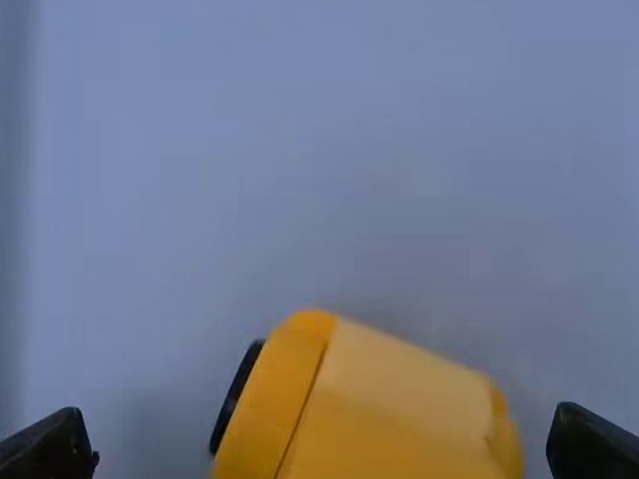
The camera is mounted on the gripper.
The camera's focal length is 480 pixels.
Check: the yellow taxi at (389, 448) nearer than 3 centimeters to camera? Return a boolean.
False
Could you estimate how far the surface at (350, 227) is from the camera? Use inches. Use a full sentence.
The surface at (350, 227) lies at roughly 5.3 inches from the camera.
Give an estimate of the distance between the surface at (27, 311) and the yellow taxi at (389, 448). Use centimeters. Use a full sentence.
The Euclidean distance from the surface at (27, 311) to the yellow taxi at (389, 448) measures 9.9 centimeters.
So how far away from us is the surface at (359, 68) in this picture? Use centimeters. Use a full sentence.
Along the camera's viewing axis, the surface at (359, 68) is 15.2 centimeters out.
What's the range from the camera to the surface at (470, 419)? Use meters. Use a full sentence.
Measured from the camera, the surface at (470, 419) is 0.084 meters away.
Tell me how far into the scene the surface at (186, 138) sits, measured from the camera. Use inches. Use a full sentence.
In camera coordinates, the surface at (186, 138) has a depth of 5.5 inches.
